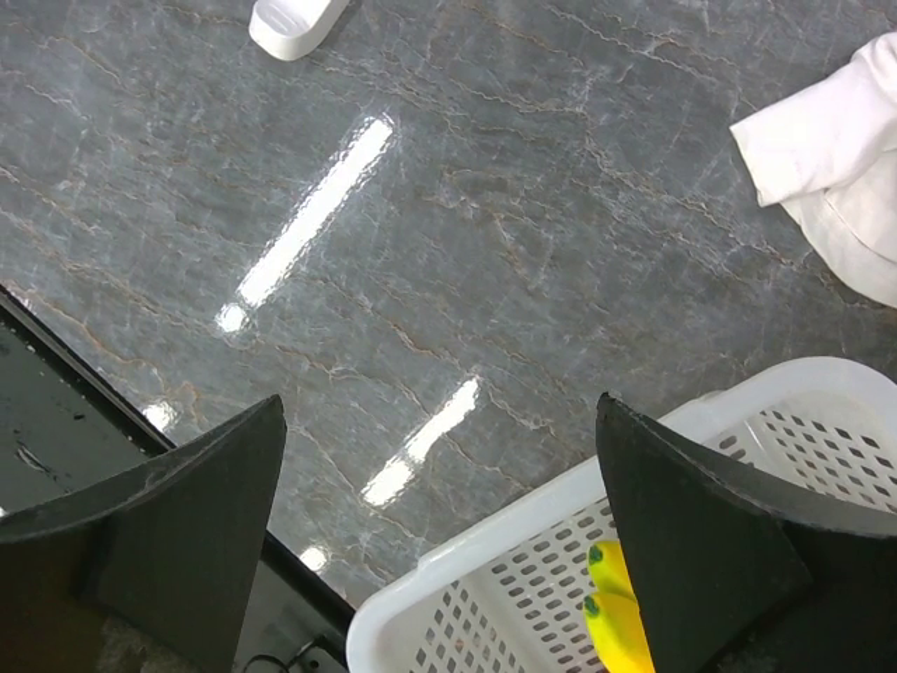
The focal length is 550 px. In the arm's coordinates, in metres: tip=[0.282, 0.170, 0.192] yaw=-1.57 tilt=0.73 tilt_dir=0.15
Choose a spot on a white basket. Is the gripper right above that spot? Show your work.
White basket: at (491, 603)
Going straight down, the gripper lands at: (481, 328)
Offset right in the image ≈ 0.008 m
Offset up in the image ≈ -0.174 m
Image right, in the arm's axes = (cos(yaw), sin(yaw)) = (cos(-1.57), sin(-1.57)) = (0.001, -1.000)
Image up, in the arm's axes = (-sin(yaw), cos(yaw)) = (1.000, 0.001)
Move = offset right * image right + offset up * image up = 0.008 * (0.001, -1.000) + (-0.174) * (1.000, 0.001) = (-0.174, -0.008) m
New position = tip + move = (0.282, 0.170) + (-0.174, -0.008) = (0.108, 0.162) m
Length of the move = sqrt((-0.174)^2 + (-0.008)^2) = 0.174 m
Lined up (within 0.02 m)? 0.174 >= 0.02, so no
